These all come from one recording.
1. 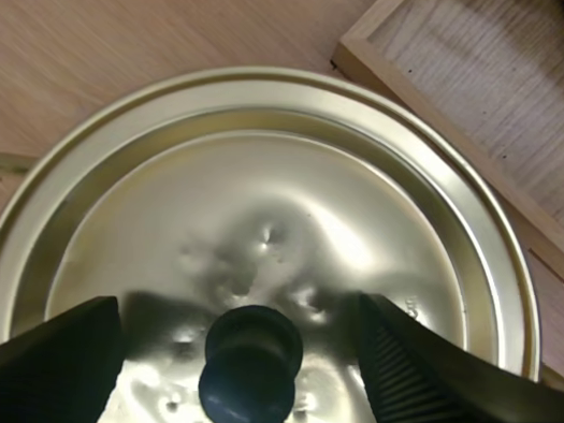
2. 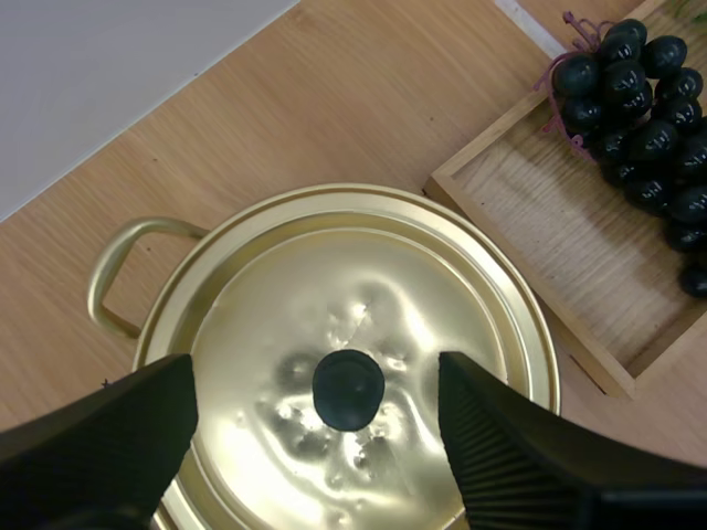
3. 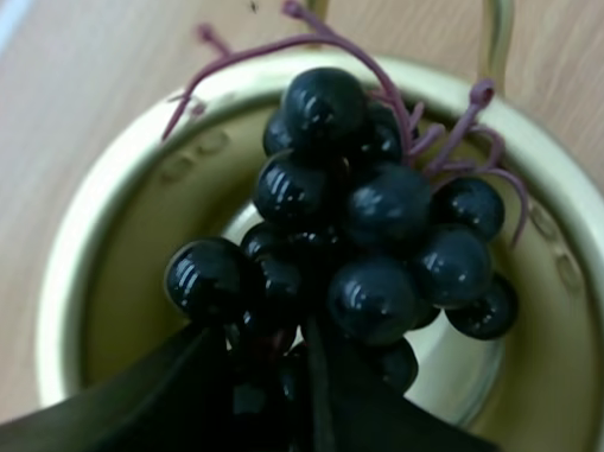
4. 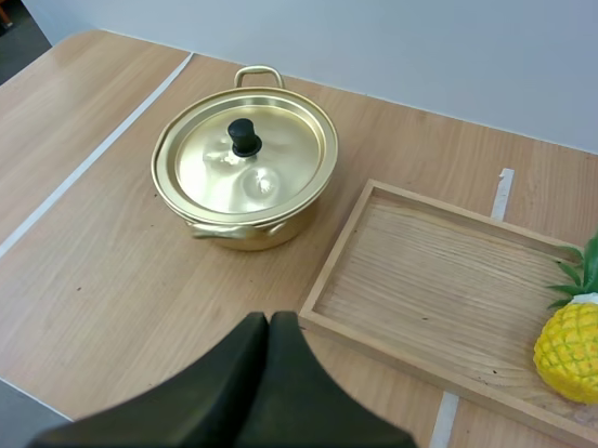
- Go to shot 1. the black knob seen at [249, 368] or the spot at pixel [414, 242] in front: The black knob seen at [249, 368].
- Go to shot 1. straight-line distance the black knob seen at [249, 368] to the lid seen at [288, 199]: 50 mm.
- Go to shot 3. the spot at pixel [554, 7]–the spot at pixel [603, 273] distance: 122 mm.
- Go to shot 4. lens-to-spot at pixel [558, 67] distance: 389 mm.
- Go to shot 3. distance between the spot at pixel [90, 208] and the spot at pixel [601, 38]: 190 mm.
